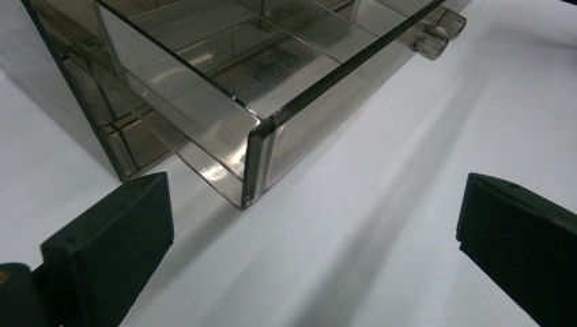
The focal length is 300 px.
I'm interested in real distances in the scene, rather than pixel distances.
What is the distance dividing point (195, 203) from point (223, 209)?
0.050 ft

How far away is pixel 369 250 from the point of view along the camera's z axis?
0.489 feet

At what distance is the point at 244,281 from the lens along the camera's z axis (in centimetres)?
13.3

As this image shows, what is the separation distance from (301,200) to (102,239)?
11.3cm

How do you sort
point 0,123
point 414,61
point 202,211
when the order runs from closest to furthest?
point 202,211
point 0,123
point 414,61

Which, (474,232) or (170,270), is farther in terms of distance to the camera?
(170,270)

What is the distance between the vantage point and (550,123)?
0.235m

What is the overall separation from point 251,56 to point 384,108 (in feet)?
0.347

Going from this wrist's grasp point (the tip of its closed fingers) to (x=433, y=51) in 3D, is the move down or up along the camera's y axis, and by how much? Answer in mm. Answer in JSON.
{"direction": "up", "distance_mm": 54}

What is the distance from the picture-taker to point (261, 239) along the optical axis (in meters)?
0.146

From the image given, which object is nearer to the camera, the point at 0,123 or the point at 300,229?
the point at 300,229

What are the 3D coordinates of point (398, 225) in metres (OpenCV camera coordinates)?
(0.059, 0.033, 0.160)

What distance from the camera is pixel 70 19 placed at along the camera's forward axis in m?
0.095

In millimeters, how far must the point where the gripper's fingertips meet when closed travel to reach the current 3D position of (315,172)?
63

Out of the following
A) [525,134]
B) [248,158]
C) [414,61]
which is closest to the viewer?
[248,158]

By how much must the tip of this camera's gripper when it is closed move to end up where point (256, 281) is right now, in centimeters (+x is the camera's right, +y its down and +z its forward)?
(-2.4, 4.6, 2.0)

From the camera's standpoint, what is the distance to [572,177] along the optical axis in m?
0.199

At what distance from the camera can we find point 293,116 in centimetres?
6.3

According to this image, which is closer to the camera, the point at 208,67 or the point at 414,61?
the point at 208,67

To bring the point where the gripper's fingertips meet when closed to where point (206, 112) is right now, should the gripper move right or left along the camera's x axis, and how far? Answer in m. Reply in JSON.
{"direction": "left", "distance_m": 0.030}

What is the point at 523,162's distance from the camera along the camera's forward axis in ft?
0.663

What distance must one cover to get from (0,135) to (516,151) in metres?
0.329

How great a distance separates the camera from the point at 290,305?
0.422ft

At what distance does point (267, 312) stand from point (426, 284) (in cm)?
7.7

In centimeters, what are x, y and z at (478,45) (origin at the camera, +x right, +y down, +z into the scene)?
(19.8, -12.3, 30.5)

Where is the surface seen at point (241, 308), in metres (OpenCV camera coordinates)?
(-0.020, 0.062, 0.126)

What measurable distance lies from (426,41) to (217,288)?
137mm
